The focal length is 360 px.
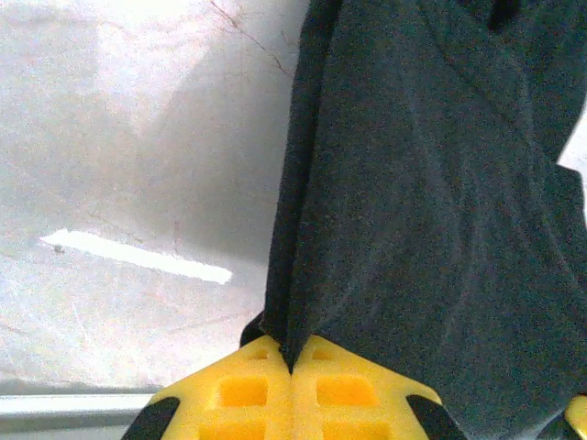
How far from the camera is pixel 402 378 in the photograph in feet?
0.225

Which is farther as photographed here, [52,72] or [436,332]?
[436,332]

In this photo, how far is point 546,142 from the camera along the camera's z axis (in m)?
0.263

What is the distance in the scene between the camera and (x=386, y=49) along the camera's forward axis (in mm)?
157

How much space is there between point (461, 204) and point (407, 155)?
0.063m

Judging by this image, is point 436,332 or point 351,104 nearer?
point 351,104

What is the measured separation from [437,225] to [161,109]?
15.6cm

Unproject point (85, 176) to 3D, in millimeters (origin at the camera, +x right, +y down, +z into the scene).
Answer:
(-66, -15, 117)

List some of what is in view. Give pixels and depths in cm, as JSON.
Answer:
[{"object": "black t-shirt", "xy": [431, 183], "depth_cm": 19.4}]

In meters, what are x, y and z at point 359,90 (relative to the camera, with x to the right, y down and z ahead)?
(0.030, -0.055, 0.151)

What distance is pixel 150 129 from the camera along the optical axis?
0.400 feet

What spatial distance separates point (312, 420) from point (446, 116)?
0.619ft

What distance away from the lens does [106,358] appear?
0.472ft

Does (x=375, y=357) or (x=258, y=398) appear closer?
(x=258, y=398)

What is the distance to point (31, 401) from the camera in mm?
133

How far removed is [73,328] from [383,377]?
0.385 ft

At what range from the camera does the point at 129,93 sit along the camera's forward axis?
0.115 metres

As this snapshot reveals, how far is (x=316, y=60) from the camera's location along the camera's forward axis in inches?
5.19
